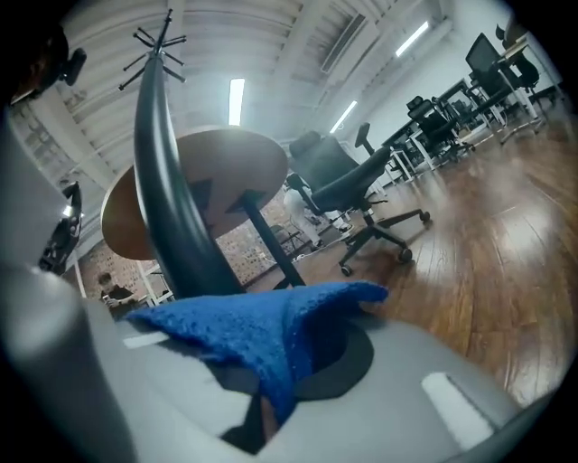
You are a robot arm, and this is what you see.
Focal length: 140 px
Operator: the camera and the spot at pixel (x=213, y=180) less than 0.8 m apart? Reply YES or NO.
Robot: YES.
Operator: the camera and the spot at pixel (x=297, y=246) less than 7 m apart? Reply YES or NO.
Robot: YES.
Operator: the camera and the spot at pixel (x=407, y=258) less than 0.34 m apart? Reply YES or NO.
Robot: NO.
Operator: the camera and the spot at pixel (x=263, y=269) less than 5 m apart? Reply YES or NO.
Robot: YES.
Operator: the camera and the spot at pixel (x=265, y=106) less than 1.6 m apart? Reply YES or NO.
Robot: NO.
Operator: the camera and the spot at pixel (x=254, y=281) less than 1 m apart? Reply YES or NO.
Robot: NO.
